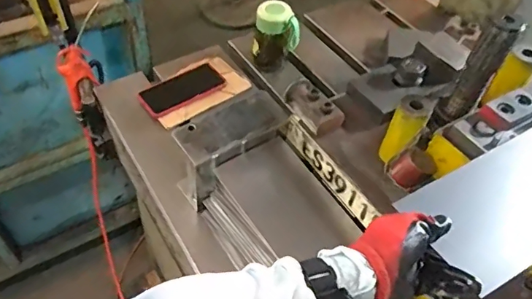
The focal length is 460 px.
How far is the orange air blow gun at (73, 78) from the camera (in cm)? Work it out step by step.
Edge pixels: (59, 51), (82, 110)
Real size ≈ 12.8 cm
Apparent size = √((82 − 59)² + (110 − 51)²) = 63 px
Distance from the camera = focal length × real size ÷ apparent size = 460 × 12.8 ÷ 63 = 93.5 cm
